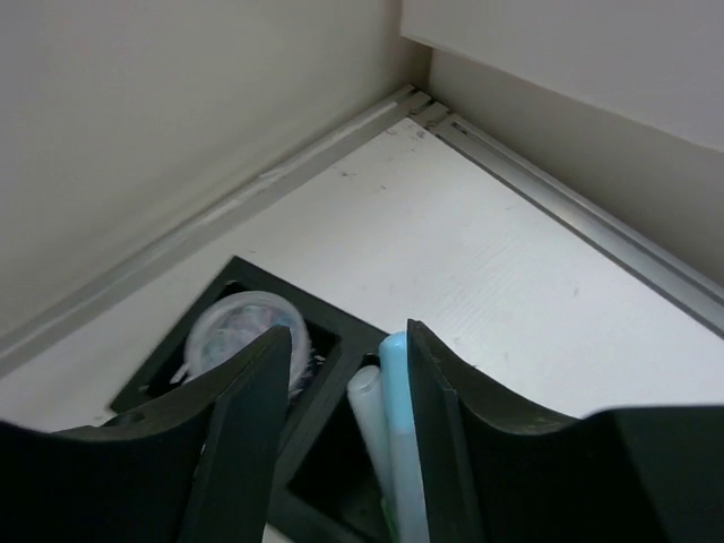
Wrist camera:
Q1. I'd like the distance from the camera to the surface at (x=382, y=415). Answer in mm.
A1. 208

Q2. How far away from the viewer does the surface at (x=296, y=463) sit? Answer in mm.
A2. 203

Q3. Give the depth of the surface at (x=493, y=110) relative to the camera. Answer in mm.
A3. 488

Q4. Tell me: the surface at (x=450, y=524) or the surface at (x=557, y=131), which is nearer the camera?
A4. surface at (x=450, y=524)

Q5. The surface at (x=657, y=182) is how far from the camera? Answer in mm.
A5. 391

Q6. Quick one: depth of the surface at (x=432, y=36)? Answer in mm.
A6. 441

